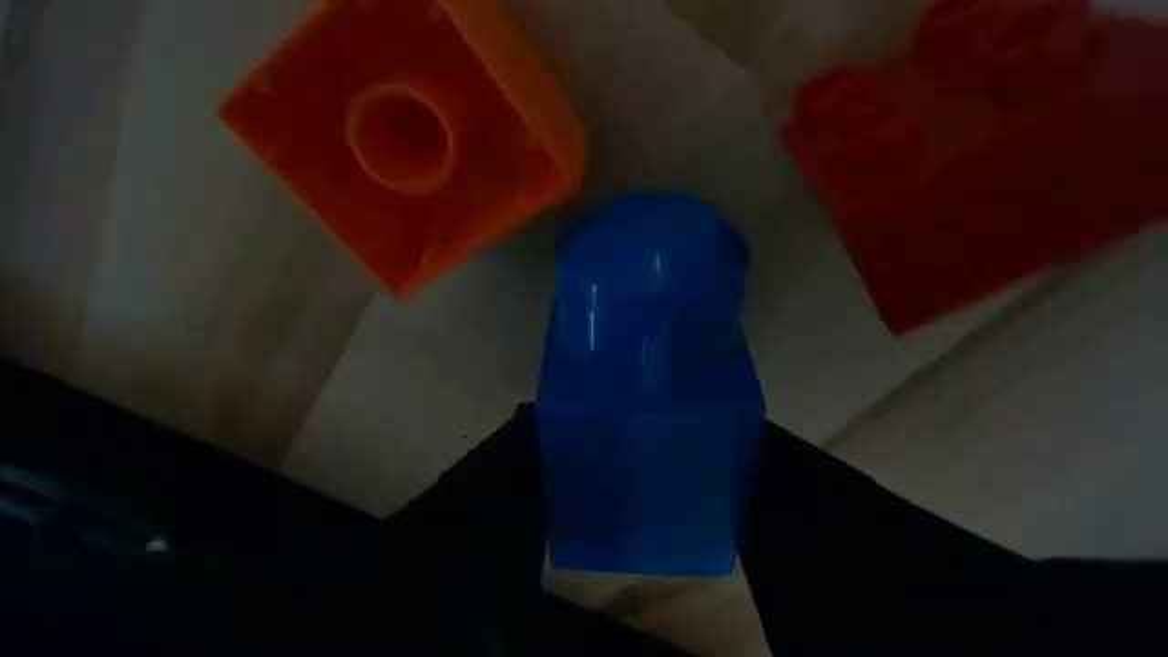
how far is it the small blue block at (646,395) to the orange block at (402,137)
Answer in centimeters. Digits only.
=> 4.5
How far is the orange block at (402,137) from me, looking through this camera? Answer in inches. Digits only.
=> 2.8
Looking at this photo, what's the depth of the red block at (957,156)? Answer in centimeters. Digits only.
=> 6.5
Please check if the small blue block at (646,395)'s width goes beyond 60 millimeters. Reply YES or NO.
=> NO
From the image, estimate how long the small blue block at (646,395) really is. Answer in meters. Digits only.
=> 0.060
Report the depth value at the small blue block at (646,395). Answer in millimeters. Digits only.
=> 81
